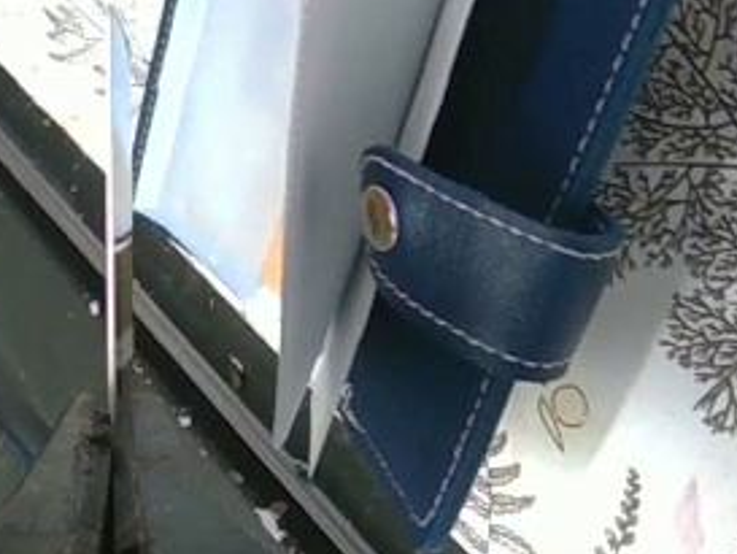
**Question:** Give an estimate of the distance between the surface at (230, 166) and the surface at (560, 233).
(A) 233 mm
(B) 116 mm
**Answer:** B

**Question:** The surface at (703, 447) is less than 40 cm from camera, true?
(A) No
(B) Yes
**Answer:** B

